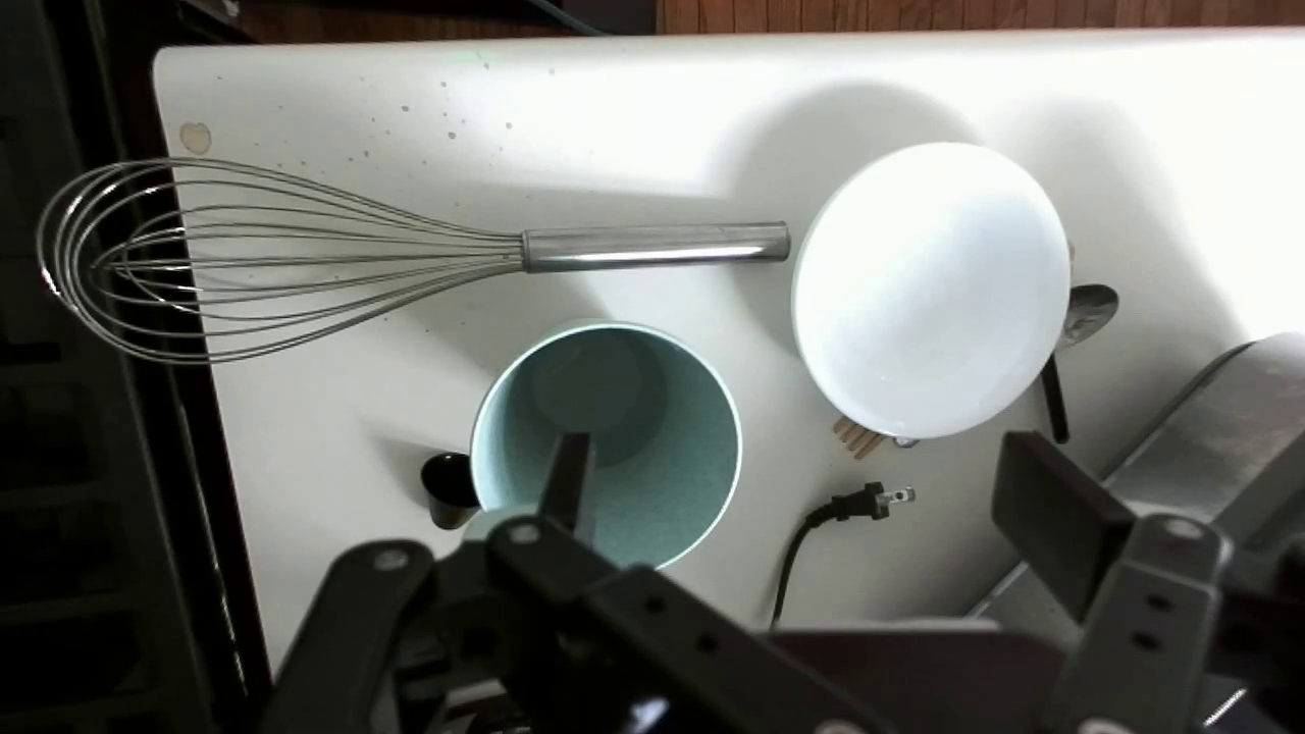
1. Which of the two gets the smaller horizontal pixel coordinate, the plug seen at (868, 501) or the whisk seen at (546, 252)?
the whisk
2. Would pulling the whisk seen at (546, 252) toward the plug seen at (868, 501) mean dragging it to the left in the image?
no
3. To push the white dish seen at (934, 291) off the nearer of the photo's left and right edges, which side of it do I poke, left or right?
left
